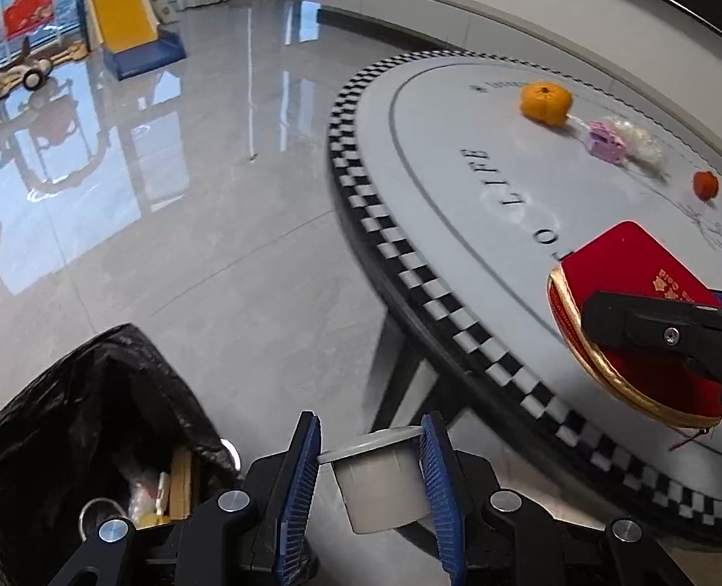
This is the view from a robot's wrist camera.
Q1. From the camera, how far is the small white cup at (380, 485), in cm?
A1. Approximately 9.7 cm.

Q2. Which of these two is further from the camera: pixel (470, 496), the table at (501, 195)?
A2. The table at (501, 195) is deeper.

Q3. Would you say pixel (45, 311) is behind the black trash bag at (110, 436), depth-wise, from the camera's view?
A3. Yes

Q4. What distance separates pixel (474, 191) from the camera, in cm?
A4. Looks like 29.0 cm.

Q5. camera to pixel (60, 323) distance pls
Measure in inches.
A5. Roughly 24.8 in.

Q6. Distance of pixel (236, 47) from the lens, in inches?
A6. 66.0 in.

